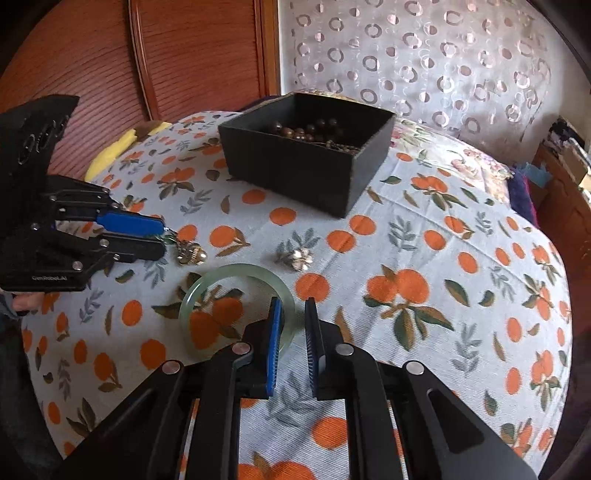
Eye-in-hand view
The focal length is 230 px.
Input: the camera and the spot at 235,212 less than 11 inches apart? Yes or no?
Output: Yes
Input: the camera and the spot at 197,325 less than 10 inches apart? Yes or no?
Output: Yes
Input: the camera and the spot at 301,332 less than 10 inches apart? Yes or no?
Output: Yes
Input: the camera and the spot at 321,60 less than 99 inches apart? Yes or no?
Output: Yes
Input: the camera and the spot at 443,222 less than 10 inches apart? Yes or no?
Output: Yes
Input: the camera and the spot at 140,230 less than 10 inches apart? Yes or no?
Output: Yes
